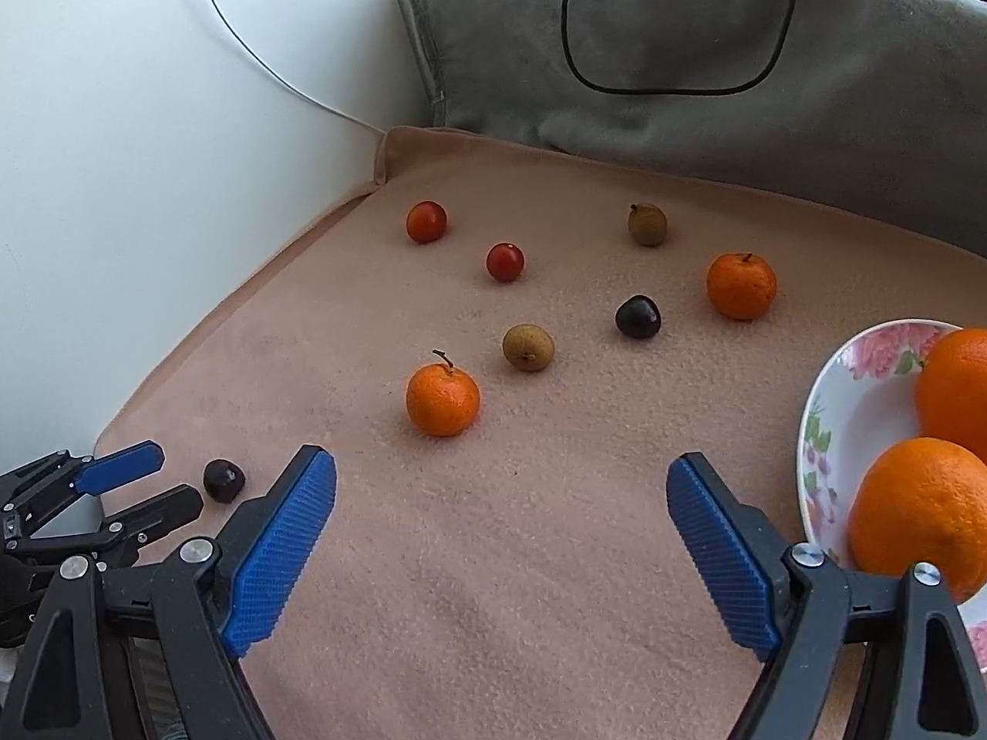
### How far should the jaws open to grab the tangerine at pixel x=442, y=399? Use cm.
Approximately 3.8 centimeters.

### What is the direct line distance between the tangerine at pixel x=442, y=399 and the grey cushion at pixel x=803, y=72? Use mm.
Approximately 289 millimeters.

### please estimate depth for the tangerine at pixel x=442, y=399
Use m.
Approximately 0.224 meters.

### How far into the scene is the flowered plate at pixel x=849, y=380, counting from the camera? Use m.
Approximately 0.176 meters.

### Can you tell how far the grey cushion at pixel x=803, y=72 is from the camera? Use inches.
Approximately 8.6 inches.

